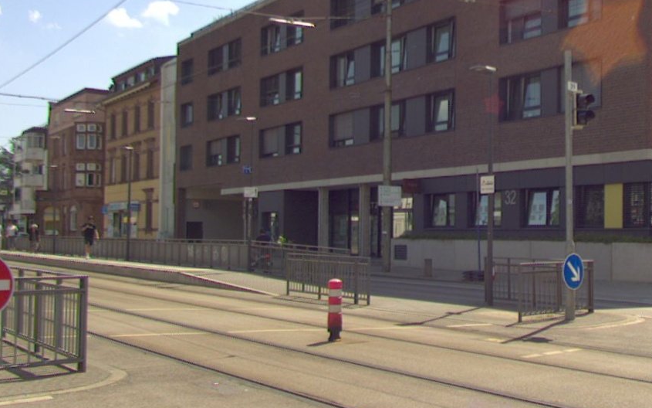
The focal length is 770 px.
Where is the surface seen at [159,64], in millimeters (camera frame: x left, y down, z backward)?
(12478, -10350, -62010)

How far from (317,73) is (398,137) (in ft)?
25.2

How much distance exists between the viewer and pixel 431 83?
3226cm

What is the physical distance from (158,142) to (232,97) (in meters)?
12.0

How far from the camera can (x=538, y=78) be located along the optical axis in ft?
91.6

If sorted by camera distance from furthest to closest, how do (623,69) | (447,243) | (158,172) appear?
(158,172) → (447,243) → (623,69)

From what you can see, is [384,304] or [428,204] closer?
[384,304]

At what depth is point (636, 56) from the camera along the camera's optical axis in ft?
76.5

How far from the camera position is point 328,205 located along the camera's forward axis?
40.4 metres

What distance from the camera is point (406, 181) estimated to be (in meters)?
32.8

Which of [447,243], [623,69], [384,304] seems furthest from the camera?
[447,243]

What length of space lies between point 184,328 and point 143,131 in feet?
171

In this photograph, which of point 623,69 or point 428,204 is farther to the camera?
point 428,204

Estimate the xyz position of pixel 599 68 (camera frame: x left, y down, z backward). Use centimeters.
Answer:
(-912, -441, -2469)

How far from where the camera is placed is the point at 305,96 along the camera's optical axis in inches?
1630

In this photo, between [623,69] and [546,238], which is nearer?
[623,69]

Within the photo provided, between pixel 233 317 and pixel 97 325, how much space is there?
2.25 m

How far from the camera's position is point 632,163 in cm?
2344

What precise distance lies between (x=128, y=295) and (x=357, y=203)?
2179 centimetres

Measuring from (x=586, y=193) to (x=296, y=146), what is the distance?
20691 millimetres

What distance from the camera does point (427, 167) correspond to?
3226 centimetres

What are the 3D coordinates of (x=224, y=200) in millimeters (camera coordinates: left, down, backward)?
(7171, -247, -58212)

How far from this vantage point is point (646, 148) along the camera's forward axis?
22.9 m
